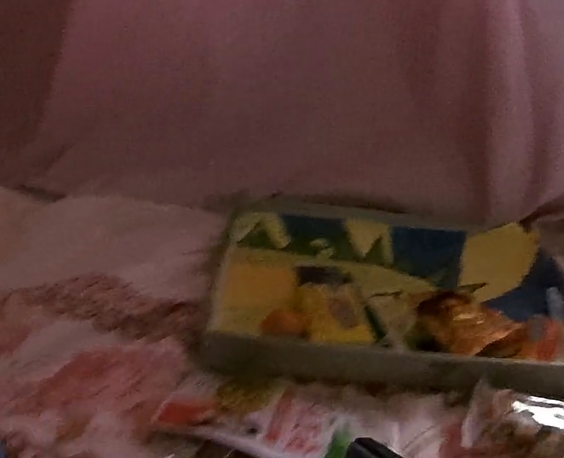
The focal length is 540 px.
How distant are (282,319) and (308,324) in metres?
0.02

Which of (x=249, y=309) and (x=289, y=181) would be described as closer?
(x=249, y=309)

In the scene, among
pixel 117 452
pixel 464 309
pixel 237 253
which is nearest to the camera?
pixel 117 452

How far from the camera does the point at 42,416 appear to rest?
317mm

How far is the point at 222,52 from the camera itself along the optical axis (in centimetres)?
68.6

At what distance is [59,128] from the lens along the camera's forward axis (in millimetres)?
713

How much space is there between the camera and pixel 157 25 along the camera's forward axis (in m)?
0.66

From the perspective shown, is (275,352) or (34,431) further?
(275,352)

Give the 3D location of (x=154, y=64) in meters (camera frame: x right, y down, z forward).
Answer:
(-0.162, -0.226, 0.683)

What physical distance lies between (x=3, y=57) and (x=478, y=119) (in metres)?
0.66

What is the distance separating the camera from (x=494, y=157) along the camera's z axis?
63.5 cm

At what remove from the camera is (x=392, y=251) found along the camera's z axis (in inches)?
23.26

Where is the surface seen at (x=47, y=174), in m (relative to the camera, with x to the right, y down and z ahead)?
(-0.332, -0.087, 0.714)

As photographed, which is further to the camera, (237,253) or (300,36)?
(300,36)

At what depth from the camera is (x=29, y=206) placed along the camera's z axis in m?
0.55

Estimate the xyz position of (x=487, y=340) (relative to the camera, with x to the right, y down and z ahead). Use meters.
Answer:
(0.163, 0.080, 0.388)

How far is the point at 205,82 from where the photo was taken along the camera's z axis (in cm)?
69.8

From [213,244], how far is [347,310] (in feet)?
0.56

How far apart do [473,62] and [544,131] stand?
12.4 cm

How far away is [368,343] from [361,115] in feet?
1.25

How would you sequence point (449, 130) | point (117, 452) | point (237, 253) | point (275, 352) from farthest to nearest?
point (449, 130), point (237, 253), point (275, 352), point (117, 452)

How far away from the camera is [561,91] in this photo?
1.955 ft

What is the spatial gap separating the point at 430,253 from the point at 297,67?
298 mm
